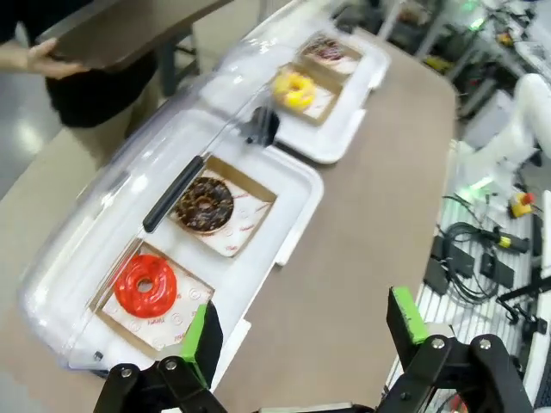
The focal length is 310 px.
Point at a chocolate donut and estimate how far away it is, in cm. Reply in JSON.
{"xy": [205, 206], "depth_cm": 47.2}
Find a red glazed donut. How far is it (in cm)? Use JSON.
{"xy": [150, 268], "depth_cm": 41.0}
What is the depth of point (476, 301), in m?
0.658
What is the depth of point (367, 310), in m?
0.482
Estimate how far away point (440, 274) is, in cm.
68.2
